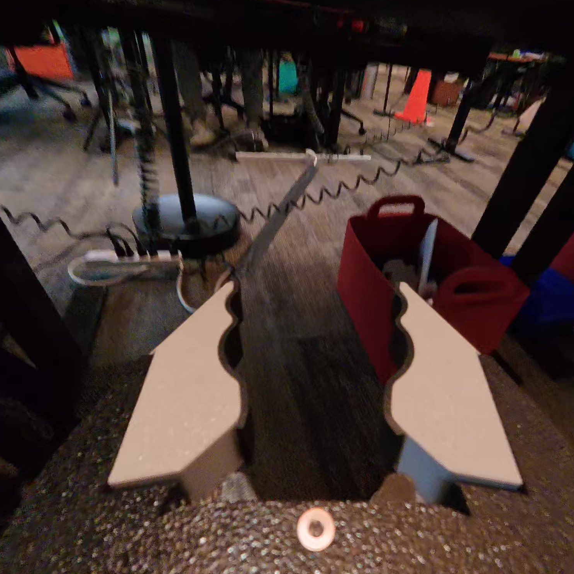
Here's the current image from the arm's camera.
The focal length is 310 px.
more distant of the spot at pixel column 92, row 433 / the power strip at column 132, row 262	The power strip at column 132, row 262.
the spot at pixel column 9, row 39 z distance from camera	2.14 meters.
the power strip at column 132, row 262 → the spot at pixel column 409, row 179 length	1.67 meters.
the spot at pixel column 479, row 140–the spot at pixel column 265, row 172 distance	2.38 meters.
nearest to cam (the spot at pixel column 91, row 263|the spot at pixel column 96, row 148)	The spot at pixel column 91, row 263.
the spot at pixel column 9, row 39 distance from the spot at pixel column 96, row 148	0.88 meters.
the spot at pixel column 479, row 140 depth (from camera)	2.96 meters.
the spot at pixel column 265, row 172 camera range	1.85 meters.
